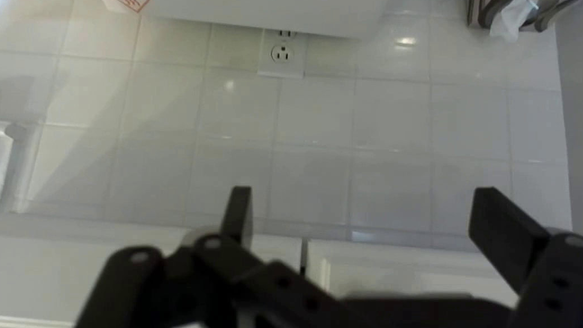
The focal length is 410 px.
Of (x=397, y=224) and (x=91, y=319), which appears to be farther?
(x=397, y=224)

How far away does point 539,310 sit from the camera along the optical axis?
0.270ft

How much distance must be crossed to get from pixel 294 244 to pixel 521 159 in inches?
18.45

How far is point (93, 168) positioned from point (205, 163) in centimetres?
16.1

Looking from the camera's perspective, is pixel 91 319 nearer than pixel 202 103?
Yes

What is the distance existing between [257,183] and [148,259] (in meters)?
0.474

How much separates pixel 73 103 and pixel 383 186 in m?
0.469

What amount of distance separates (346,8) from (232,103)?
0.210 meters

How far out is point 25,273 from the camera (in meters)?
0.250

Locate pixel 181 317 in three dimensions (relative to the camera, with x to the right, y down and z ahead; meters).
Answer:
(-0.031, 0.043, 0.116)

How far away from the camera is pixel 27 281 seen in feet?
0.818

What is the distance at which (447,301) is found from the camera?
3.76 inches

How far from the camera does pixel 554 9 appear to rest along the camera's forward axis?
581 mm

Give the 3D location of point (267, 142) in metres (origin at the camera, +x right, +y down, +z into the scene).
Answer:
(-0.035, -0.031, 0.592)

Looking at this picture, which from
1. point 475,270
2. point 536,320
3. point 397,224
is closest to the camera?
point 536,320

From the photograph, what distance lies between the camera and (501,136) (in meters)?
0.595

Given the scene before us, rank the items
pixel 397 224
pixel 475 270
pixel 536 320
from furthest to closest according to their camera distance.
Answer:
pixel 397 224 → pixel 475 270 → pixel 536 320

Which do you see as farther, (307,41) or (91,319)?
(307,41)

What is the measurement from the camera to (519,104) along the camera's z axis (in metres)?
0.605

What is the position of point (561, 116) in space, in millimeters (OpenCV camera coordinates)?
(393, -69, 602)

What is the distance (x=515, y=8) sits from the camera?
57.1 cm

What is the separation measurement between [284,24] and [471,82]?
291mm

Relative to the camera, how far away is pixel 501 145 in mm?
593
